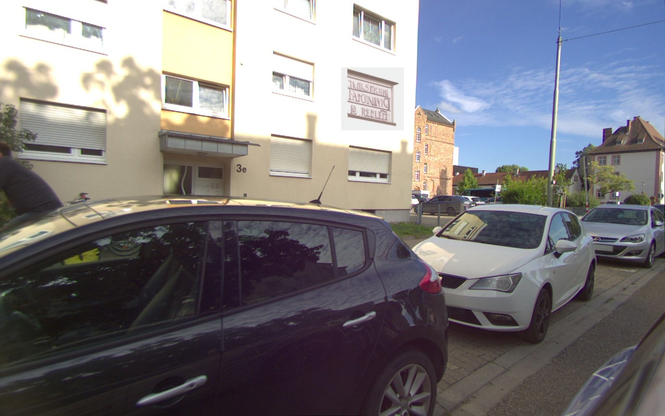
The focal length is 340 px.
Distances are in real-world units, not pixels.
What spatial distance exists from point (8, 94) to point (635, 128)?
9301 cm

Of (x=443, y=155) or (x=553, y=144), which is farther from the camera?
(x=443, y=155)

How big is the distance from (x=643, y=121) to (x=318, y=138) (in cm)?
8536

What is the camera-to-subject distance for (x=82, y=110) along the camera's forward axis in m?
8.86

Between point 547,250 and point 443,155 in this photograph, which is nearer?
point 547,250

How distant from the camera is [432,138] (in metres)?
72.3

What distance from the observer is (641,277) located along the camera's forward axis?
7040mm

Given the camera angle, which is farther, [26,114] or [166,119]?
[166,119]

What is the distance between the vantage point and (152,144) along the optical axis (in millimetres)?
9697

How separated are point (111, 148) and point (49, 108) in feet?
5.04

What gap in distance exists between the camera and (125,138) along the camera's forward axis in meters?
9.32

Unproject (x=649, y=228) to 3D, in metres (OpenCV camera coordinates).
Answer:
(7.82, 0.57, 8.36)

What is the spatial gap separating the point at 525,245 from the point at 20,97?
10.7 meters

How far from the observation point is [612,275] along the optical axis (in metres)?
7.17

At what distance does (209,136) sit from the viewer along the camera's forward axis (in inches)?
428

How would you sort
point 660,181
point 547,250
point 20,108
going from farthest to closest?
point 660,181 > point 20,108 > point 547,250

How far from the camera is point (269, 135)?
11781 millimetres

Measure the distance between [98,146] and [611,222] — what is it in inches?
531

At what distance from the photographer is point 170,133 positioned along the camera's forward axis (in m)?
8.85

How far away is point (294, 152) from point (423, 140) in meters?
61.9

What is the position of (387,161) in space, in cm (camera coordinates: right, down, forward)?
(265, -184, 1536)

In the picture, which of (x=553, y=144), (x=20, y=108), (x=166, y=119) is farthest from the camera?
(x=553, y=144)

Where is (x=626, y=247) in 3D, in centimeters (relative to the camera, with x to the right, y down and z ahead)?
(706, 98, 815)
